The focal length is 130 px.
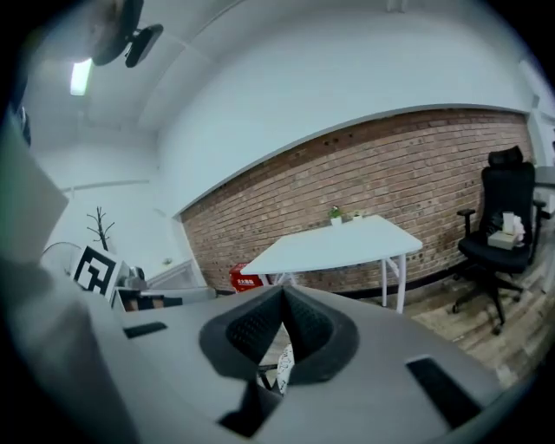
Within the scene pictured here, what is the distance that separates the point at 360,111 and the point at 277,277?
127.1 centimetres

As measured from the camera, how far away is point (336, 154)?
2.975 ft

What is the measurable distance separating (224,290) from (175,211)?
1426 mm

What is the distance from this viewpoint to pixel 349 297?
104.2 cm

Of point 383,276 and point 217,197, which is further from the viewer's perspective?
point 217,197

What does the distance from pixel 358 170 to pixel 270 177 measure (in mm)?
728

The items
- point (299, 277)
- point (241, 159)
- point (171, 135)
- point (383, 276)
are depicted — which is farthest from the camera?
point (171, 135)

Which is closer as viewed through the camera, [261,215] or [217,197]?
[261,215]

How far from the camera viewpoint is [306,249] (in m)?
0.70

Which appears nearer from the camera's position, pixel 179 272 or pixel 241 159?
pixel 241 159

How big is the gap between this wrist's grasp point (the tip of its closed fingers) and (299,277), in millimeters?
1254

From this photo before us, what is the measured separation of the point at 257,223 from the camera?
51.12 inches

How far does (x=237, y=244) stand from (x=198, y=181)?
872 mm

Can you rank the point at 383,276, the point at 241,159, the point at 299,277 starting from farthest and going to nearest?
the point at 299,277 > the point at 241,159 > the point at 383,276

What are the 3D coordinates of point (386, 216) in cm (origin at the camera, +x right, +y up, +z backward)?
(80.1, 1.1, -83.5)

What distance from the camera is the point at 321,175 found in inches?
38.66

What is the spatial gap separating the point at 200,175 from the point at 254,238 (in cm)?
93.6

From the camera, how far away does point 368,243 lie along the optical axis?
1.661 feet

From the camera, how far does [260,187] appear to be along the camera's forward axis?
3.977 ft

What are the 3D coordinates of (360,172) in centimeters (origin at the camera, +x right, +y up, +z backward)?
(59.6, 34.1, -86.2)

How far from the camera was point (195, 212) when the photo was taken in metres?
1.71

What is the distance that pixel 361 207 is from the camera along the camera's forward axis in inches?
35.56

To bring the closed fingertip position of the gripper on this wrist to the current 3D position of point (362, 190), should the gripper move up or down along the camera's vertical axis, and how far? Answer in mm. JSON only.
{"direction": "up", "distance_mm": 259}

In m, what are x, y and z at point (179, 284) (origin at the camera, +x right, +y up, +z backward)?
(-1.505, -0.992, -1.554)

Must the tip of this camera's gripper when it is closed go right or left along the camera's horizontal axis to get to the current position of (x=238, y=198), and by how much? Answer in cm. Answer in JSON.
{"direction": "left", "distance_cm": 43.2}

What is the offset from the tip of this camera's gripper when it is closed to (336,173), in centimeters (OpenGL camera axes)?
(43.9, 39.7, -82.5)

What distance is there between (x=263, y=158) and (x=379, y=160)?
2.979ft
